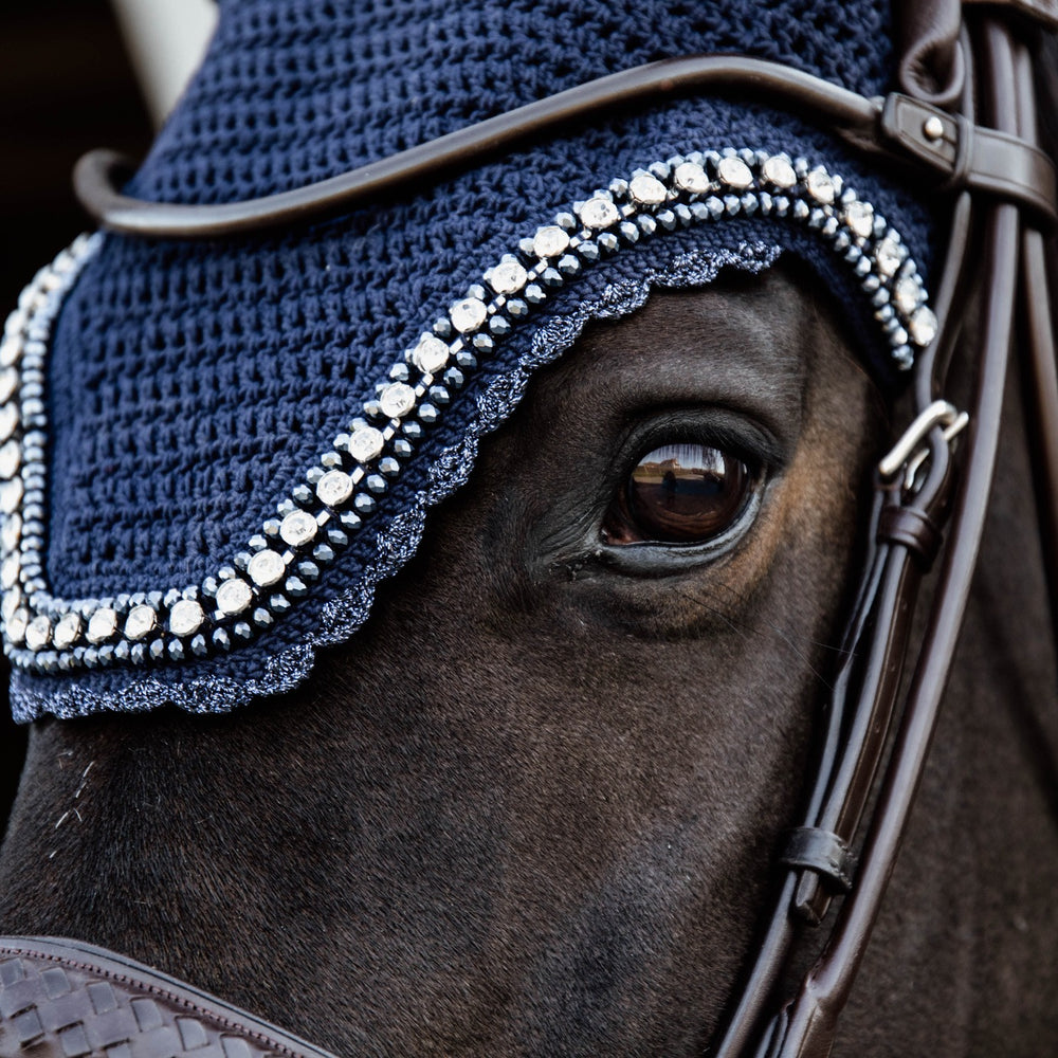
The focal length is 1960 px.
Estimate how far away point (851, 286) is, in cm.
48.7
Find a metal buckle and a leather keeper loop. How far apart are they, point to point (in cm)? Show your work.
Metal buckle: at (914, 438), depth ~ 48.4 cm
Leather keeper loop: at (819, 855), depth ~ 45.6 cm
Offset across the image ~ 10.2 cm
Depth offset = 48.4 - 45.6 = 2.8 cm
Straight-line distance = sqrt(offset across the image**2 + depth offset**2) = sqrt(10.2**2 + 2.8**2) = 10.6 cm
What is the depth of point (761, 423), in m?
0.470
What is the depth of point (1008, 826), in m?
0.537
